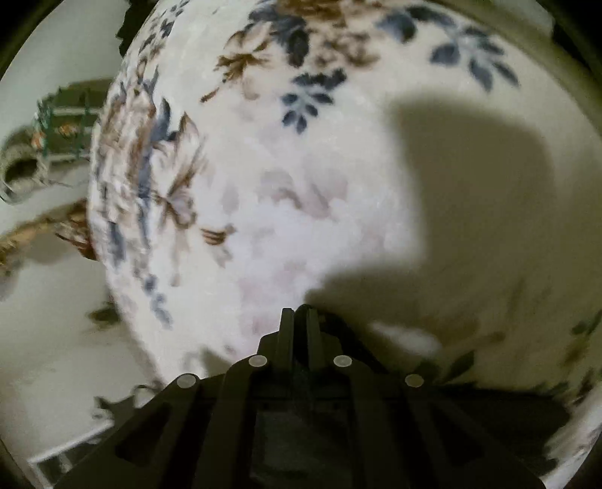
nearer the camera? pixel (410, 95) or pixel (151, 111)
pixel (410, 95)
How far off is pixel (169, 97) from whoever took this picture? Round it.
0.10 m
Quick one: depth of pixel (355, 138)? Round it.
0.07 m
